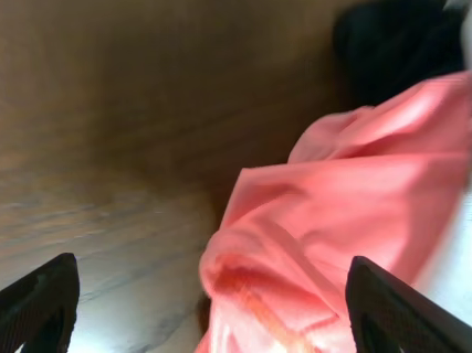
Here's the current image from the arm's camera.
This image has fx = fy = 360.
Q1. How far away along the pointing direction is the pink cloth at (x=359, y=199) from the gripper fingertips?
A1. It's 30 millimetres.

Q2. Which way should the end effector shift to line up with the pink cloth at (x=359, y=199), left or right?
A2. I'd say right.

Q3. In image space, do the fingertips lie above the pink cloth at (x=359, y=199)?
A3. No.

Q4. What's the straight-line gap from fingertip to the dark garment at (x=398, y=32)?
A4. The fingertips are 133 millimetres from the dark garment at (x=398, y=32).

